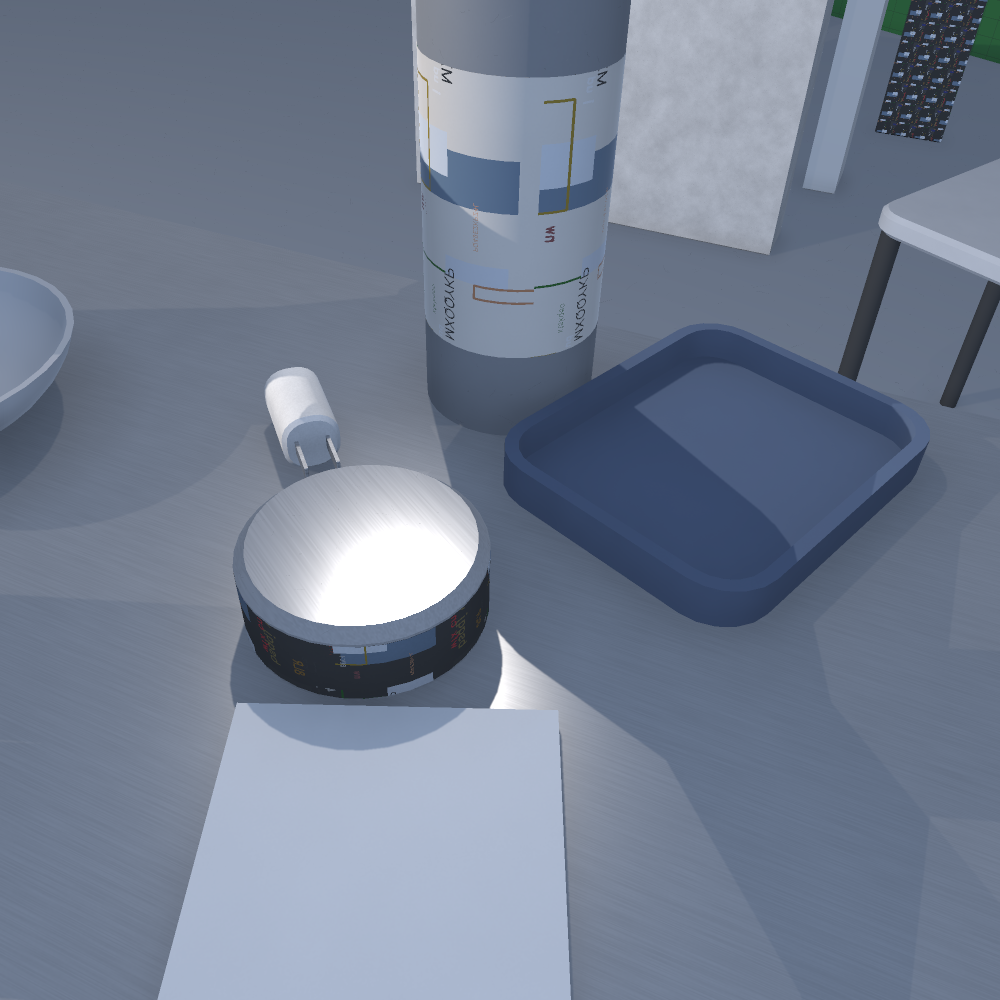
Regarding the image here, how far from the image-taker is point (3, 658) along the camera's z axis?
1.040ft

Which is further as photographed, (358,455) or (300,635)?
(358,455)

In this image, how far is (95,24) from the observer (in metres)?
3.35

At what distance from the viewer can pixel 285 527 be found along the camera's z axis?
31.7 cm

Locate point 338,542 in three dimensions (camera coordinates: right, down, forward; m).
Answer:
(-0.053, 0.014, 0.312)

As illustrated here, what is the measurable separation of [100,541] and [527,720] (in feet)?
0.59

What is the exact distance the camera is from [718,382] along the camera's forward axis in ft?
1.46

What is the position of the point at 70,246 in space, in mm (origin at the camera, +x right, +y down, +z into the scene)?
(-244, -144, 540)

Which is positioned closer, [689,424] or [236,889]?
[236,889]

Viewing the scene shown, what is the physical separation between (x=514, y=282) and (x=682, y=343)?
11.6 cm

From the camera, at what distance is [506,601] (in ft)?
1.12

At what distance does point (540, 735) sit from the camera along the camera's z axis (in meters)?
0.29

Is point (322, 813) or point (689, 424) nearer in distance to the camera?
point (322, 813)

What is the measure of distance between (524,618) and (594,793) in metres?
0.07

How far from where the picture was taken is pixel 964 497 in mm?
392

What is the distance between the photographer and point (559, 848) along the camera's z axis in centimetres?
26.4

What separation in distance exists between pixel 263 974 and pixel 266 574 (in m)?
0.12
